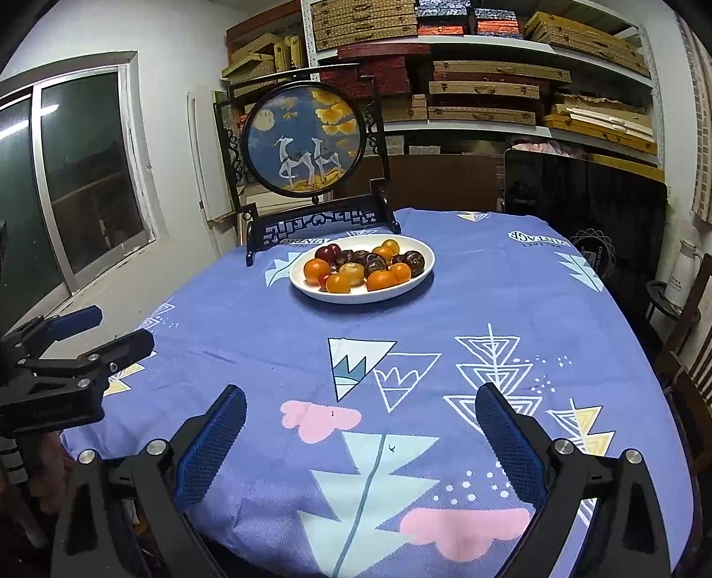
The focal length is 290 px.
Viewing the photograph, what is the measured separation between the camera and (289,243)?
74.8 centimetres

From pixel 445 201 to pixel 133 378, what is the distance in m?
1.409

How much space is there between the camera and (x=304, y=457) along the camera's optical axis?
22.7 cm

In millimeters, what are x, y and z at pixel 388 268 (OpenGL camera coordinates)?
(53, 33, -475)

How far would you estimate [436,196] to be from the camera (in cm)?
135.2

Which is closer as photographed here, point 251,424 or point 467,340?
point 251,424

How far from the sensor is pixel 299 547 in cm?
14.3

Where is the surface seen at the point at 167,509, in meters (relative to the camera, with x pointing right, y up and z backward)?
(-0.044, -0.050, -0.040)

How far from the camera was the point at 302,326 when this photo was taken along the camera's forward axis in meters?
0.414

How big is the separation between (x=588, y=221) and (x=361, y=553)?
150.6 centimetres

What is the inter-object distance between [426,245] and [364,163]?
1.044 meters

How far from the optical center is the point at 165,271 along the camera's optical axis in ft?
4.285

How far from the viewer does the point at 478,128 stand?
1.144 metres

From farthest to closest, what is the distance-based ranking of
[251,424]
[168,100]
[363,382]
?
[168,100]
[363,382]
[251,424]

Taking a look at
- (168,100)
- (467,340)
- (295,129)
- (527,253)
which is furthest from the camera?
(168,100)

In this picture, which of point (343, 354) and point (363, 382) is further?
point (343, 354)

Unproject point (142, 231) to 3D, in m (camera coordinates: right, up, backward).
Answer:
(-1.137, 0.325, -1.205)

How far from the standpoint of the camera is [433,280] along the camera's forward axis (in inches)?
19.11

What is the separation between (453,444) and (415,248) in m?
0.393

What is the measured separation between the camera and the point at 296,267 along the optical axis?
53.5 centimetres

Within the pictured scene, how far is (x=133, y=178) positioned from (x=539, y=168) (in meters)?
1.978

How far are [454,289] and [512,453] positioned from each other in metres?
0.401

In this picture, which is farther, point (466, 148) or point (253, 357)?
point (466, 148)
